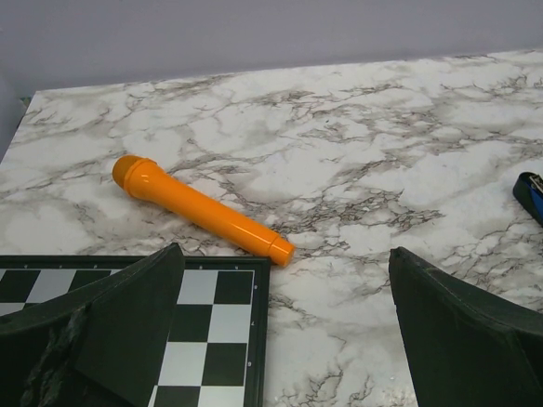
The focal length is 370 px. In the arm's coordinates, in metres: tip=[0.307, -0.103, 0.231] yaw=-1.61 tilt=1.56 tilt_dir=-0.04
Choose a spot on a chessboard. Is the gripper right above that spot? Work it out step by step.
Chessboard: at (209, 387)
Going straight down, the gripper lands at: (291, 388)
Error right in the image ≈ -0.066 m
Error up in the image ≈ -0.005 m
Image right, in the arm's axes = (cos(yaw), sin(yaw)) = (cos(-1.61), sin(-1.61)) = (-0.039, -0.999)
Image up, in the arm's axes = (-sin(yaw), cos(yaw)) = (0.999, -0.039)
Move = error right · image right + error up · image up = -0.066 · (-0.039, -0.999) + (-0.005) · (0.999, -0.039) = (-0.002, 0.066) m
Target = tip + move = (0.307, -0.103) + (-0.002, 0.066) = (0.305, -0.037) m
Length of the move = √((-0.002)² + 0.066²) = 0.066 m
Lined up (within 0.02 m)? 0.066 ≥ 0.02, so no
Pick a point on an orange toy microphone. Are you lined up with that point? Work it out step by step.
Orange toy microphone: at (139, 176)
Going straight down, the gripper lands at: (291, 388)
Error right in the image ≈ -0.172 m
Error up in the image ≈ 0.207 m
Image right, in the arm's axes = (cos(yaw), sin(yaw)) = (cos(-1.61), sin(-1.61)) = (-0.039, -0.999)
Image up, in the arm's axes = (-sin(yaw), cos(yaw)) = (0.999, -0.039)
Move = error right · image right + error up · image up = -0.172 · (-0.039, -0.999) + 0.207 · (0.999, -0.039) = (0.214, 0.164) m
Target = tip + move = (0.307, -0.103) + (0.214, 0.164) = (0.521, 0.061) m
Length of the move = √(0.214² + 0.164²) = 0.270 m
Lined up (within 0.02 m)? 0.270 ≥ 0.02, so no
